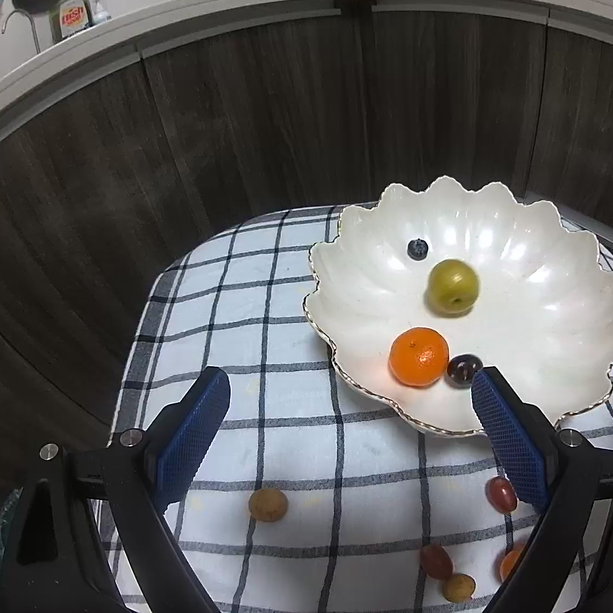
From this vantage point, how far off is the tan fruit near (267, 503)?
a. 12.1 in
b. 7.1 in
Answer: b.
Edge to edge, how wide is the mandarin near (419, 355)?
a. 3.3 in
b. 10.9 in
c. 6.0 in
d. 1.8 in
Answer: d.
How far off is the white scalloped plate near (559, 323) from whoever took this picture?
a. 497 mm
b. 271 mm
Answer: b.
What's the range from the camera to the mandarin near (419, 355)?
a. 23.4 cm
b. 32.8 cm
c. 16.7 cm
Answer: a.
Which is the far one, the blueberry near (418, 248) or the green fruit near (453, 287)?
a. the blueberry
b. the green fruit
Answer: a.
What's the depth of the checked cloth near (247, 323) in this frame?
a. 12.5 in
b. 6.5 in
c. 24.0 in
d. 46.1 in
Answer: a.
